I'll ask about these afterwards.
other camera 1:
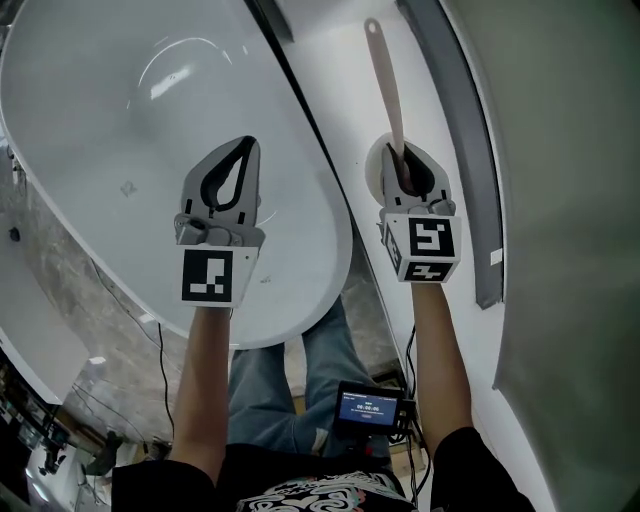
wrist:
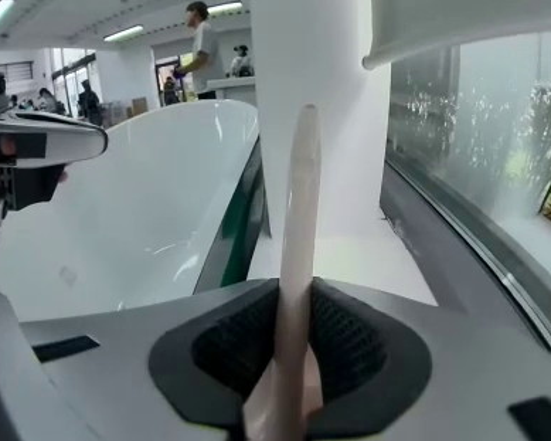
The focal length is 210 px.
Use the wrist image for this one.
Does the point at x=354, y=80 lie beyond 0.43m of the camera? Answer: no
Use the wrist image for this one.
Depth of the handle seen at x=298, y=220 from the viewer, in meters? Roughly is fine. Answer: 0.11
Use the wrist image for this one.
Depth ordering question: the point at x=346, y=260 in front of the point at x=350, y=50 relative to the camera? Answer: no
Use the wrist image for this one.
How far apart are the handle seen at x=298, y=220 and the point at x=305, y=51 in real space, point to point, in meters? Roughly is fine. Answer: 0.28
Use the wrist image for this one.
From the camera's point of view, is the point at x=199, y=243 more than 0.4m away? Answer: no
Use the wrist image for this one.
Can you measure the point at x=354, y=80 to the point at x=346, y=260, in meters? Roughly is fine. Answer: 0.31
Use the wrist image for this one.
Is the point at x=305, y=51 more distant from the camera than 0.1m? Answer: yes
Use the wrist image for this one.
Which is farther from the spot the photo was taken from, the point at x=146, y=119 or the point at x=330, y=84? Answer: point at x=146, y=119
